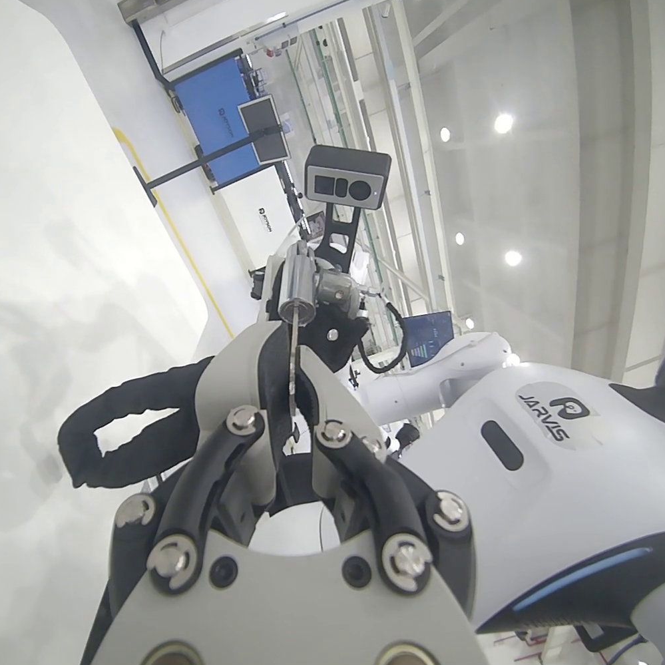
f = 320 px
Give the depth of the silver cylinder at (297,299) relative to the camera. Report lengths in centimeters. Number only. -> 16.3
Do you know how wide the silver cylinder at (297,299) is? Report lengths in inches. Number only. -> 0.7
